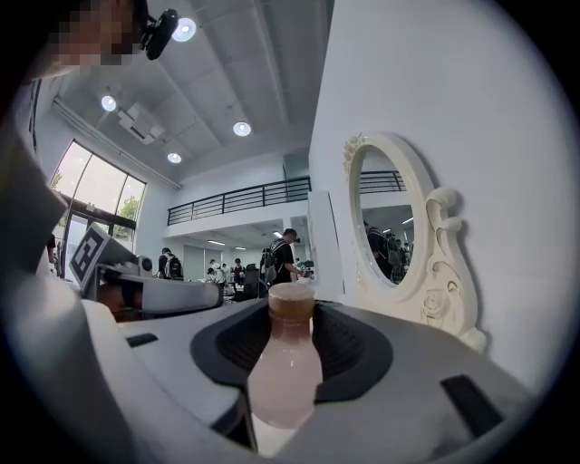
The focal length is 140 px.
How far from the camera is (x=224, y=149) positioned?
15.188ft

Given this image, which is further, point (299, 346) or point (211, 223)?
point (211, 223)

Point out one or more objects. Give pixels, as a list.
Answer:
- pale pink bottle (283, 363)

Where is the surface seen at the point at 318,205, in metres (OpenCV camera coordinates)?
(0.319, -0.306, 1.587)

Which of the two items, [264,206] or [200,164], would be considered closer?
[264,206]

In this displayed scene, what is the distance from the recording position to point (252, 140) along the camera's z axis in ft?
14.702

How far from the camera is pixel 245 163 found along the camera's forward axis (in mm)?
4744

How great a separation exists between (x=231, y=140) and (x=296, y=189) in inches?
129.26

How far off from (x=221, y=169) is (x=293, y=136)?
3052 millimetres

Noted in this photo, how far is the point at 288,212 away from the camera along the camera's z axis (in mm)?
3942

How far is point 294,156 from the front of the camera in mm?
4677

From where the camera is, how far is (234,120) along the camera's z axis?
373.4cm

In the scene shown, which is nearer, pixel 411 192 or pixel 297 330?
pixel 297 330

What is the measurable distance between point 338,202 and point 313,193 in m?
0.466

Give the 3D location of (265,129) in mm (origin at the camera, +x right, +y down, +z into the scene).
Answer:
(-934, -3726, 4284)

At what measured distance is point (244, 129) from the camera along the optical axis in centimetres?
348.2

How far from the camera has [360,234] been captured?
2.310 ft

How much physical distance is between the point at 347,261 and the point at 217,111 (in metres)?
5.485
